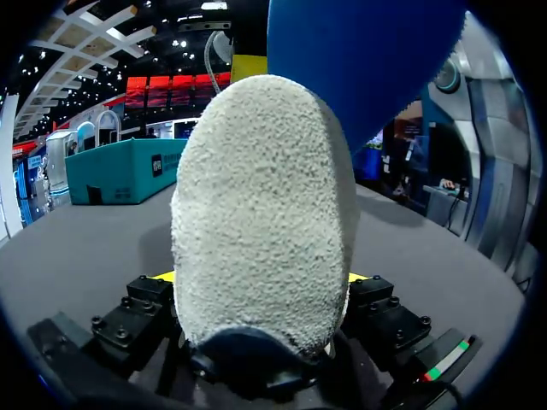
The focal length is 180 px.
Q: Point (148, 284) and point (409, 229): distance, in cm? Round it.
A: 34
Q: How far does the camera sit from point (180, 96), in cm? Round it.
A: 408
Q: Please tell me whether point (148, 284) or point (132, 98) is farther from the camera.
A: point (132, 98)
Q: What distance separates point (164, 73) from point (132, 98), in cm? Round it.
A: 125
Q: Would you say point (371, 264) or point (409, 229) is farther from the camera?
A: point (409, 229)
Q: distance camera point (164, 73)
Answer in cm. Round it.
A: 365
